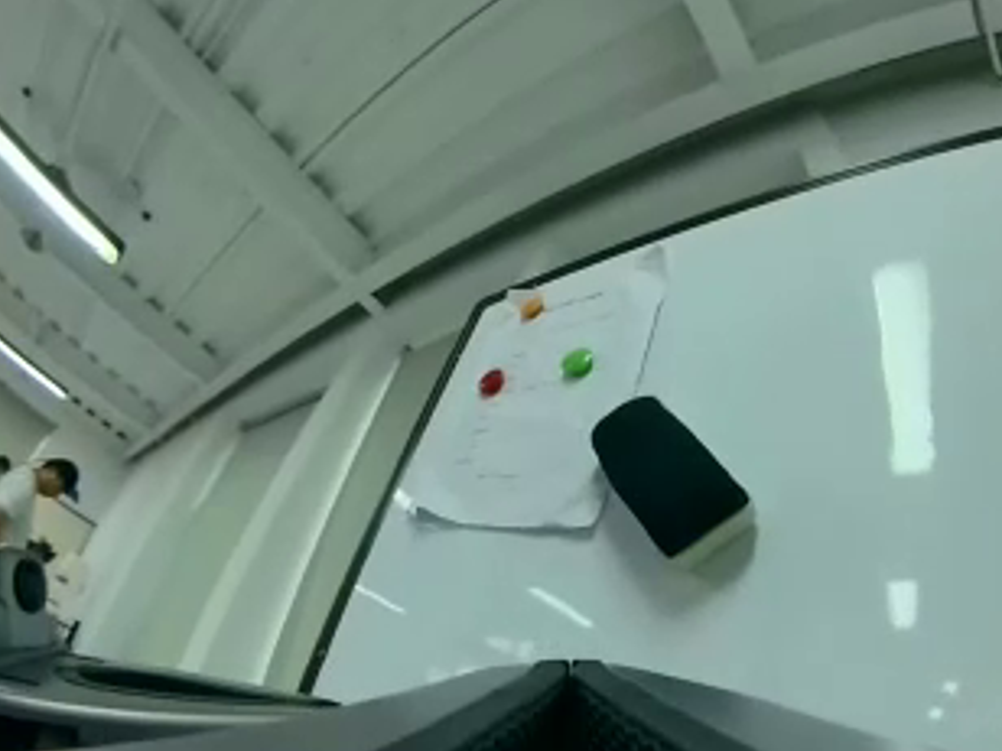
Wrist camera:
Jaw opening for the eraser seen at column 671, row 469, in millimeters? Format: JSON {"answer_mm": 54}
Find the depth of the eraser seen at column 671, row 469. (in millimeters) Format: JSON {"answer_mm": 259}
